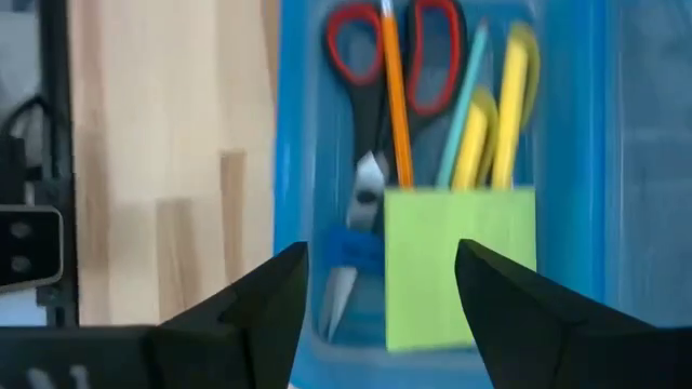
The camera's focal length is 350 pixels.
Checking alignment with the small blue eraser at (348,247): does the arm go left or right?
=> Confirmed: left.
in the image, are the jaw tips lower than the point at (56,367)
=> No.
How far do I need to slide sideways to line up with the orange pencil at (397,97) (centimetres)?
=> Maybe 1.5 centimetres right.
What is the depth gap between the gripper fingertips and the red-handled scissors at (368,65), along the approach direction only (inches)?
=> About 4.3 inches, forward only.
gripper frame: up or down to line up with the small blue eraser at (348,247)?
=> Go down.
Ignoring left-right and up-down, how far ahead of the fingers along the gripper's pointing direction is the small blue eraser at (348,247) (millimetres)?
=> That'd be 69 millimetres.
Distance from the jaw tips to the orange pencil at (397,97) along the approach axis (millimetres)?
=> Something like 94 millimetres.
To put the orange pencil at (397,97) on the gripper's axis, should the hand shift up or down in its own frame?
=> Move the gripper up.
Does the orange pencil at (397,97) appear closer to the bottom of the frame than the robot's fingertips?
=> No.
